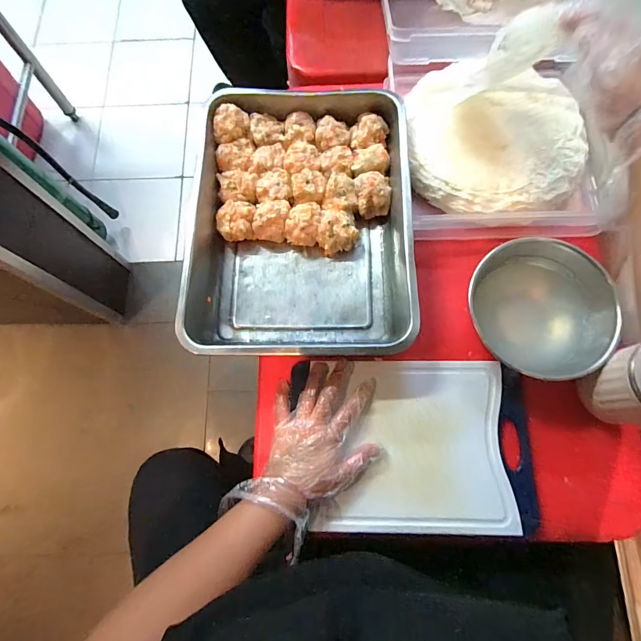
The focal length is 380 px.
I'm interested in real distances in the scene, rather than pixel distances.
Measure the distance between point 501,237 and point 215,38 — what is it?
0.768m

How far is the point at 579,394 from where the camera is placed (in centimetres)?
47.6

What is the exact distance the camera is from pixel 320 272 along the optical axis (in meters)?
0.538

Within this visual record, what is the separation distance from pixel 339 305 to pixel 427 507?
0.271 metres

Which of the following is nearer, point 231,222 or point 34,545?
point 231,222

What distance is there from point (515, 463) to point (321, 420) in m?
0.242

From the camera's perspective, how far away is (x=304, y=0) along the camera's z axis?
0.712 meters

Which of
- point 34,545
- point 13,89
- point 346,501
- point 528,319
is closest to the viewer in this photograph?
point 346,501

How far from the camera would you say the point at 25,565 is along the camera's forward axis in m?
1.006

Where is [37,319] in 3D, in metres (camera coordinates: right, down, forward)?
(-0.838, -0.002, 1.121)

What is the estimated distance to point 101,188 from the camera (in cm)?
114.6

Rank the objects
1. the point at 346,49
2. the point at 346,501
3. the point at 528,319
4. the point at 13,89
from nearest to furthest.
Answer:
the point at 346,501, the point at 528,319, the point at 346,49, the point at 13,89

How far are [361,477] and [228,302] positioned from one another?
0.285 metres

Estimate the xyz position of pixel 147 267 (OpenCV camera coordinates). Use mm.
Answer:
(-537, -163, 1175)

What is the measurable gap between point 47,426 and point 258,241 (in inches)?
41.46

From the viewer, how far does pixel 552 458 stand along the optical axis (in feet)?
1.519

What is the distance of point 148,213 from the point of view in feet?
4.065

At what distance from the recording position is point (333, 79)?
661 millimetres

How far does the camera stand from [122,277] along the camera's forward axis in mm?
1116

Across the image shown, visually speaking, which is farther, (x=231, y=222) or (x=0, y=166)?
(x=0, y=166)

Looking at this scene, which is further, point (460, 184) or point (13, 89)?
point (13, 89)

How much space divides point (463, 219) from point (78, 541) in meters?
1.284

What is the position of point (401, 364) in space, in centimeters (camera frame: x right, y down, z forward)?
(10.5, 5.6, 48.9)
